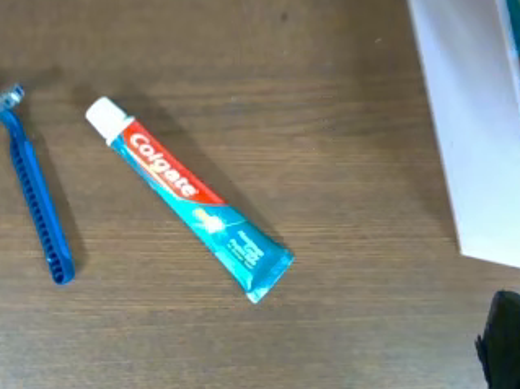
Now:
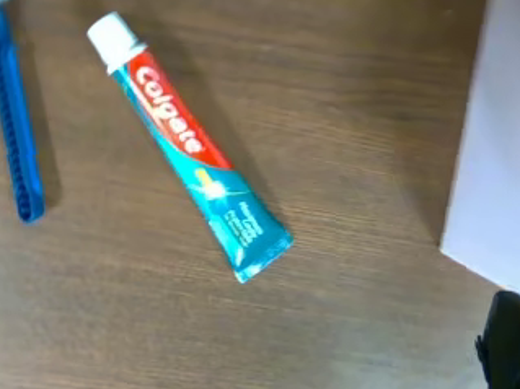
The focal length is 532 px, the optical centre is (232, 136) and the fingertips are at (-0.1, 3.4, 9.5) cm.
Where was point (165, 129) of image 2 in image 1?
[162, 180]
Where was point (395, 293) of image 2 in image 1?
[398, 288]
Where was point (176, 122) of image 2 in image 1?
[170, 173]
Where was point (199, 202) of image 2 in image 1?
[203, 238]
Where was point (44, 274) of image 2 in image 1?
[83, 329]
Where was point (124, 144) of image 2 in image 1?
[131, 202]
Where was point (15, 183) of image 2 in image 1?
[47, 253]
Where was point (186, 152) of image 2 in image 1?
[183, 196]
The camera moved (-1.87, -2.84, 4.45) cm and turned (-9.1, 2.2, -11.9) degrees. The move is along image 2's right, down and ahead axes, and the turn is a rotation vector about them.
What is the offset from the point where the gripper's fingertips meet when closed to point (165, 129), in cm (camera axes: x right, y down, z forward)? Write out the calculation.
Same point in image 1: (162, 180)
Lens distortion: small
Without the rotation = (162, 180) rotated by (9.1, -2.2, 11.9) degrees = (142, 78)
Shift in y = 78 - 129 = -51 px
Pixels from centre = 78 - 136 = -58 px
Depth = (focal length * move down - pixels from centre * move ahead) / shift = (532 * (-2.84) - (-58) * 4.45) / (-51) = (-1510.88 - (-258.1)) / (-51) = -1252.78 / (-51) = 24.6 cm
Right of the camera = (x - centre x) * depth / focal length = (165 - 232) * 24.6 / 532 = -3.1 cm
Down from the camera = (y - centre y) * depth / focal length = (129 - 136) * 24.6 / 532 = -0.3 cm
From the fingertips = (right, down, depth) - fingertips = (-3.1, -0.3, 24.6) - (-0.1, 3.4, 9.5) = (-3.0, -3.7, 15.1) cm
Would the fingertips close on that exact spot? no
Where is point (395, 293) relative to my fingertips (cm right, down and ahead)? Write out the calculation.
Same point in image 1: (398, 288)
Lens distortion: small
Without the rotation = (398, 288) rotated by (9.1, -2.2, 11.9) degrees = (346, 226)
Shift in y = 226 - 293 = -67 px
Pixels from centre = 226 - 136 = 90 px
Depth = (focal length * move down - pixels from centre * move ahead) / shift = (532 * (-2.84) - 90 * 4.45) / (-67) = (-1510.88 - 400.5) / (-67) = -1911.38 / (-67) = 28.5 cm
Right of the camera = (x - centre x) * depth / focal length = (395 - 232) * 28.5 / 532 = 8.7 cm
Down from the camera = (y - centre y) * depth / focal length = (293 - 136) * 28.5 / 532 = 8.4 cm
From the fingertips = (right, down, depth) - fingertips = (8.7, 8.4, 28.5) - (-0.1, 3.4, 9.5) = (8.8, 5.0, 19.0) cm
Would the fingertips close on that exact spot? no
